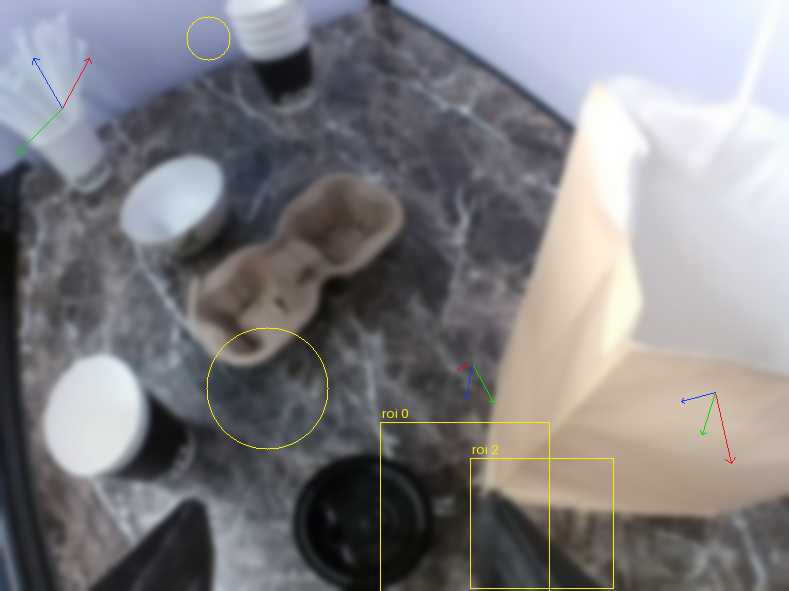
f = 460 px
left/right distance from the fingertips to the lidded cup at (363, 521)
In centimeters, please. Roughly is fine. 1 cm to the right to line up with the lidded cup at (363, 521).
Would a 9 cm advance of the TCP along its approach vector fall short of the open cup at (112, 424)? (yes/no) Yes.
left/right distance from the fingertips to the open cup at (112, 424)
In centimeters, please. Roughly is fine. Roughly 15 cm to the left for the open cup at (112, 424).
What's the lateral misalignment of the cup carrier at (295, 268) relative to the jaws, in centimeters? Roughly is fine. From here, 4 cm to the left.
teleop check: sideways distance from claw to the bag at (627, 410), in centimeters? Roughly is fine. Maybe 8 cm to the right.
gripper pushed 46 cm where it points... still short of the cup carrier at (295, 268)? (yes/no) No.
